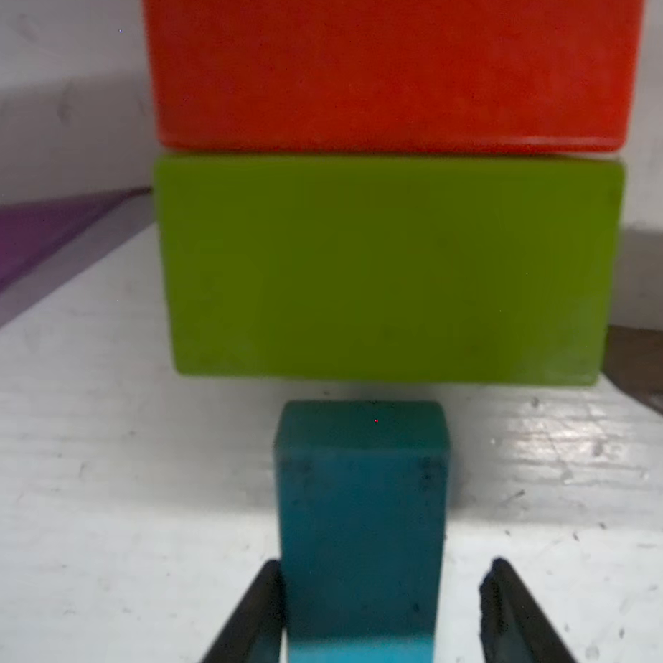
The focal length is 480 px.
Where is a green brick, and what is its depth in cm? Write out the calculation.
Location: (348, 267)
Edge pixels: (163, 262), (611, 272)
Apparent span = √((611 - 163)² + (272 - 262)²) = 448 px
Actual span ≈ 6.0 cm
Distance = focal length × actual span / apparent span = 480 × 6.0 / 448 = 6.4 cm
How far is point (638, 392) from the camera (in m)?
0.069
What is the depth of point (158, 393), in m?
0.104
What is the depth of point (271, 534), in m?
0.113
